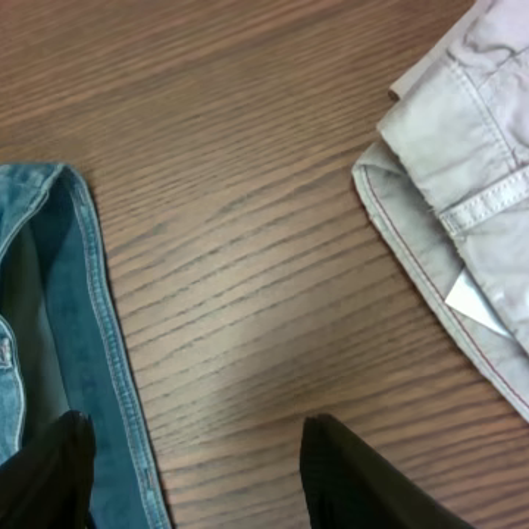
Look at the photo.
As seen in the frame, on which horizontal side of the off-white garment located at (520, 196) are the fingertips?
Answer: Left
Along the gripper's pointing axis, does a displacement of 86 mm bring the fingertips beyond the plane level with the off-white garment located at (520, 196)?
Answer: No
